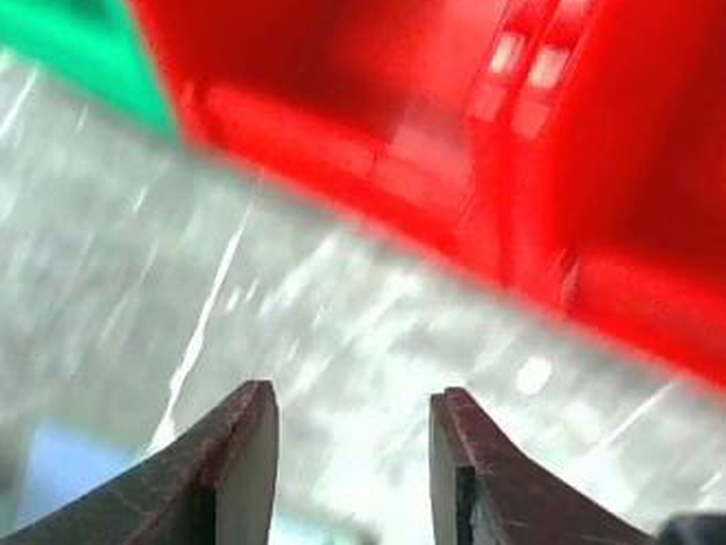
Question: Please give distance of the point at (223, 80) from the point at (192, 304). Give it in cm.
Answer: 8.9 centimetres

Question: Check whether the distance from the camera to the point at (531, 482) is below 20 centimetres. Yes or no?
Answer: Yes

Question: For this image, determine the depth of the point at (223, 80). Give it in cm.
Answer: 26.2 centimetres

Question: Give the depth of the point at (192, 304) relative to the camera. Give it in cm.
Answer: 31.4 centimetres

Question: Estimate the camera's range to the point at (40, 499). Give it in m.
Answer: 0.348 metres

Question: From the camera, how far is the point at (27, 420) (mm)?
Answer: 356 millimetres

